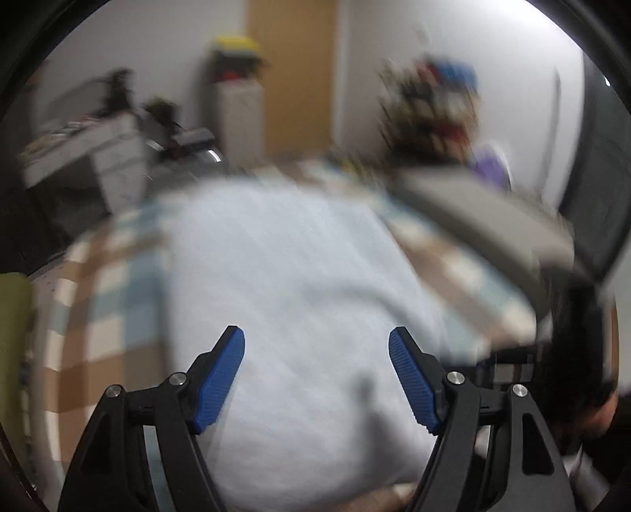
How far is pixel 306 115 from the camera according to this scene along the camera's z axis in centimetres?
188.9

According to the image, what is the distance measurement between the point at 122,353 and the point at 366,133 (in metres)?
2.122

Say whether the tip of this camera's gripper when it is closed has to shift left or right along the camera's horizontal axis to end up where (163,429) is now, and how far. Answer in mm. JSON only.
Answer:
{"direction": "left", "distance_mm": 42}

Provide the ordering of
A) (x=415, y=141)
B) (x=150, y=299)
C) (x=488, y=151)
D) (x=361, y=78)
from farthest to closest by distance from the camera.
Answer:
(x=361, y=78) > (x=415, y=141) > (x=488, y=151) > (x=150, y=299)

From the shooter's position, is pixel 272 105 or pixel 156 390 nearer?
pixel 156 390

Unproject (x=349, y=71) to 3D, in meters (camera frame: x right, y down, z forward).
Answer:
(0.299, -1.828, 1.652)

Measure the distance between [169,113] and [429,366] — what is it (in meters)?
1.861

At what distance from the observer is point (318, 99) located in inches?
72.16

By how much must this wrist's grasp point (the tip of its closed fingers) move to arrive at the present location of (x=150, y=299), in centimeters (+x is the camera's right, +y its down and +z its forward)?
(-19.9, 0.0, 11.0)

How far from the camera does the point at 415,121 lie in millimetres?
1158

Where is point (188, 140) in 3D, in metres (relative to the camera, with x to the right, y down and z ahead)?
(-0.680, -0.691, 1.023)

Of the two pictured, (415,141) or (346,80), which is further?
(346,80)

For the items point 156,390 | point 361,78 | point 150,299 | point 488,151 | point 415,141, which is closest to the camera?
point 156,390

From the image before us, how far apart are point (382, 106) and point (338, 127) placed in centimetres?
83.7

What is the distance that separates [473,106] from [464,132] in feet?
0.570

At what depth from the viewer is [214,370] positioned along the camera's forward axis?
7.8 cm

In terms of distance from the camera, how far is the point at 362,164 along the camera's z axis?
171.4cm

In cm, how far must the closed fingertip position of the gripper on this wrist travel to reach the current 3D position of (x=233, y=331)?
4.7

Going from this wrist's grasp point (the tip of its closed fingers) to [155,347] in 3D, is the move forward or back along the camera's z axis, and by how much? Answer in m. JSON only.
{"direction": "forward", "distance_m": 0.062}

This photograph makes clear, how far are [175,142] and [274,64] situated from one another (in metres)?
1.199

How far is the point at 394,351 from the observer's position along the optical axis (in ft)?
0.348

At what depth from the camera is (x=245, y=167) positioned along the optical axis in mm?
1373

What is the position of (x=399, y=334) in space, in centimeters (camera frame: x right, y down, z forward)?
(3.8, 2.9, 10.3)

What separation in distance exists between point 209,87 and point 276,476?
6.452 ft

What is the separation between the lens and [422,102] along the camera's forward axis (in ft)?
3.356

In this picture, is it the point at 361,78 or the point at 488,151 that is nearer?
the point at 488,151

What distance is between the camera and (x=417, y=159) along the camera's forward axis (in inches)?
49.97
